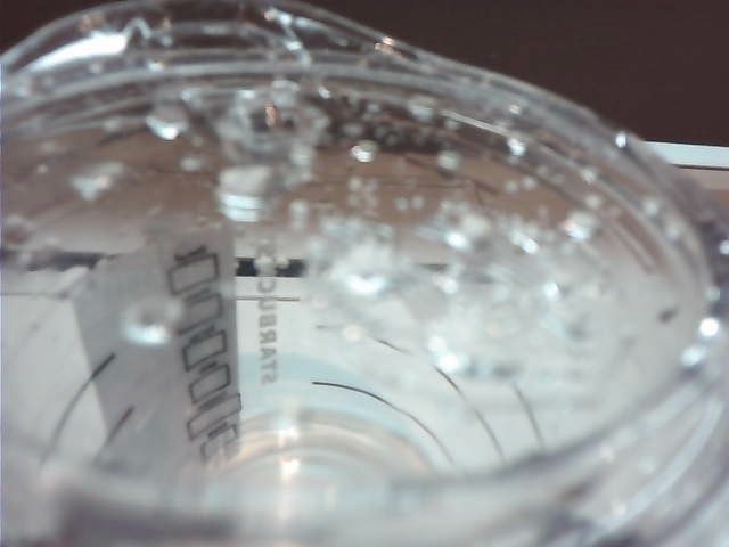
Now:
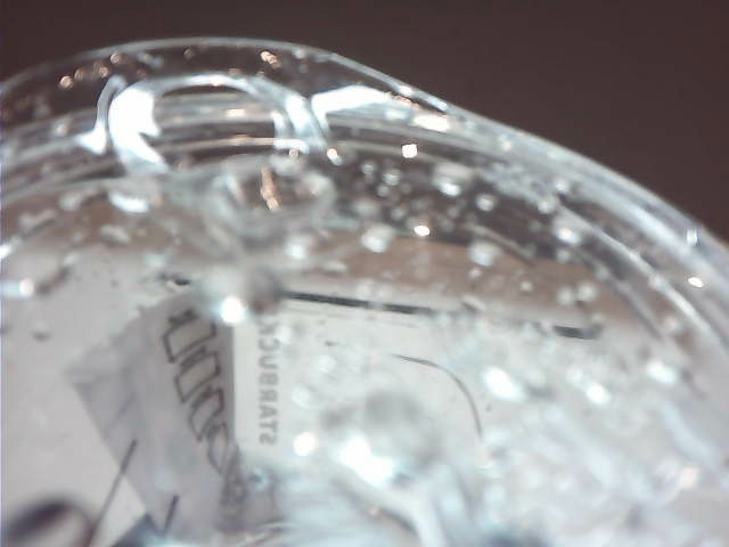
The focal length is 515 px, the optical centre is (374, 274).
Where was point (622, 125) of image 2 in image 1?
out of view
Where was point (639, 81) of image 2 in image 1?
out of view
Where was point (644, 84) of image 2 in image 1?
out of view
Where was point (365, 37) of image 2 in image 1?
out of view
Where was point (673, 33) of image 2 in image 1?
out of view
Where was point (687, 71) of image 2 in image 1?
out of view
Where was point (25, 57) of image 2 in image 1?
out of view
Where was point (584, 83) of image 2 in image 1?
out of view
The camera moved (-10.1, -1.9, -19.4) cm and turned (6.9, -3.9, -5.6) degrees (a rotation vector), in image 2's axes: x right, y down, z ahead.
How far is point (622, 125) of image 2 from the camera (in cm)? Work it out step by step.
In image 1: out of view, so can't triangulate
Estimated depth ≈ 46.7 cm
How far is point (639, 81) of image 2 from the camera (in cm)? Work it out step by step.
In image 1: out of view, so can't triangulate
Estimated depth ≈ 44.5 cm
